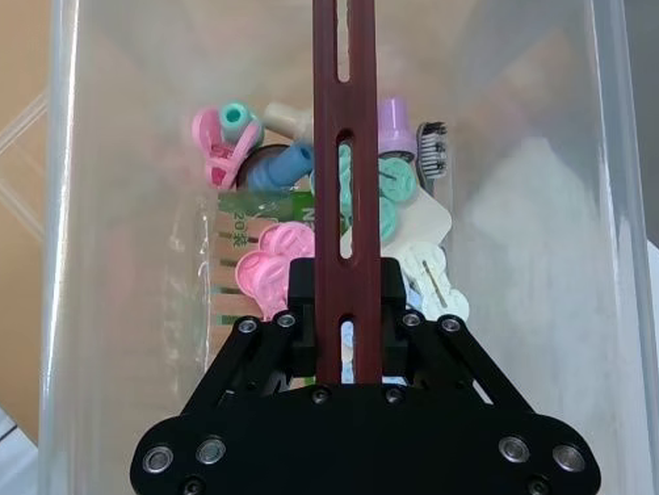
* **depth of the spot at pixel (20, 192):** 19.3 inches.
* **the spot at pixel (9, 122) depth from viewpoint:** 19.4 inches.
* **distance between the spot at pixel (335, 414) and the spot at pixel (20, 192):** 19.3 inches.
* **the spot at pixel (21, 435) observed depth:** 24.4 inches.
* **measured depth of the spot at pixel (36, 382):** 19.2 inches.
* **the spot at pixel (29, 128) camera depth:** 19.4 inches.
* **farthest of the spot at pixel (335, 414) and the spot at pixel (41, 217):** The spot at pixel (41, 217).
* **the spot at pixel (21, 435) / the spot at pixel (9, 122) distance:** 14.9 inches.
